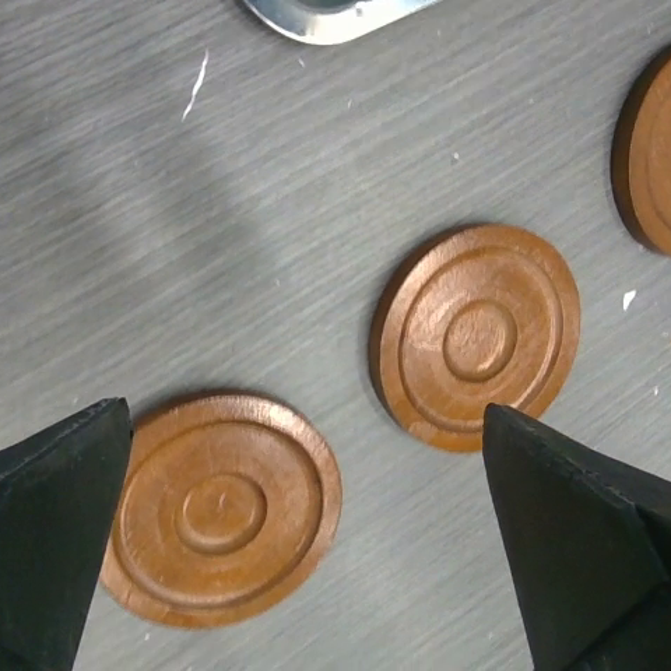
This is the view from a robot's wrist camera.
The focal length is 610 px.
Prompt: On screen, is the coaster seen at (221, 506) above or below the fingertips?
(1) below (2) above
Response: (1)

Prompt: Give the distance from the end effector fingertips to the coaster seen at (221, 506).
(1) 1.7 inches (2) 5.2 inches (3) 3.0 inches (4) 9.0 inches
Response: (2)

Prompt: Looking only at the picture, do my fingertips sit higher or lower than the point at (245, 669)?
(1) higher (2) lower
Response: (1)

